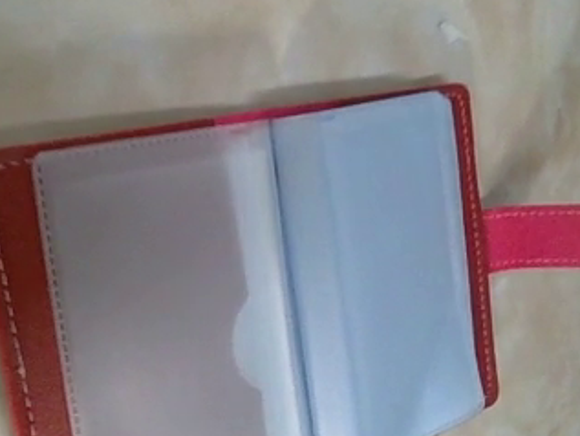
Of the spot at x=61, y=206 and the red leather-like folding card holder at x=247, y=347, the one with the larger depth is the red leather-like folding card holder at x=247, y=347.
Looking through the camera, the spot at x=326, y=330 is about 180 mm away.
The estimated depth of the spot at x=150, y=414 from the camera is 144 mm.
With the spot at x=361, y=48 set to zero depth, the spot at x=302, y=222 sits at -30 mm.
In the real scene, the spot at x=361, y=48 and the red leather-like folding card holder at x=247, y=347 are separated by 91 mm, point to point.
